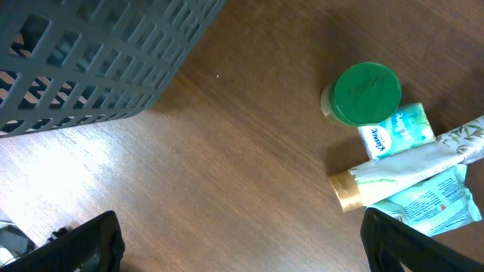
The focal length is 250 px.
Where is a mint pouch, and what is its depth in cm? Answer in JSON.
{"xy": [401, 133], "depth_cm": 29.7}
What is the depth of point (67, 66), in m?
0.166
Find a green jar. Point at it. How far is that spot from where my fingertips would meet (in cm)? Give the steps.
Where the fingertips would meet: pixel (240, 223), depth ≈ 9.5 cm
Green jar: pixel (361, 97), depth ≈ 25.1 cm
Forward = object depth - fingertip depth = 25.1 - 9.5 = 15.6 cm
Right of the fingertips ≈ 12.3 cm
Down from the fingertips ≈ -7.4 cm
Total distance = sqrt(forward^2 + right^2 + down^2) = sqrt(15.6^2 + 12.3^2 + (-7.4)^2) = 21.2 cm
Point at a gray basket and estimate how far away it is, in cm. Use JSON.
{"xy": [94, 52], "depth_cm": 18.2}
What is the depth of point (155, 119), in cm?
37.6
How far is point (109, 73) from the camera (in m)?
0.209
